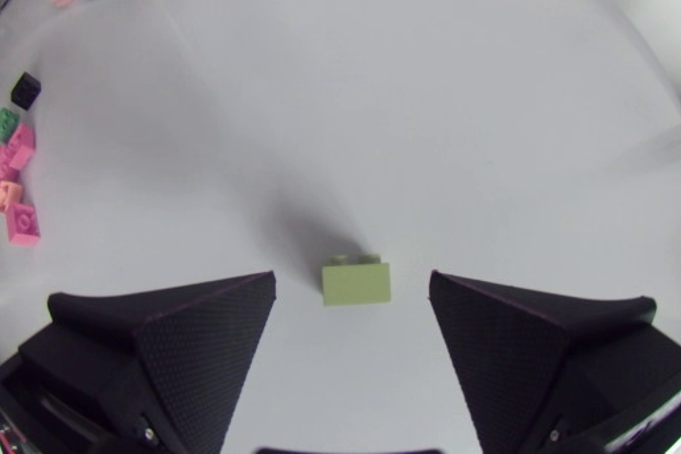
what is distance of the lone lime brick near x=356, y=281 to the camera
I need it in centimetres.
13.3 cm
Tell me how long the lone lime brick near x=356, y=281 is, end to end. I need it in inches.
1.2 in
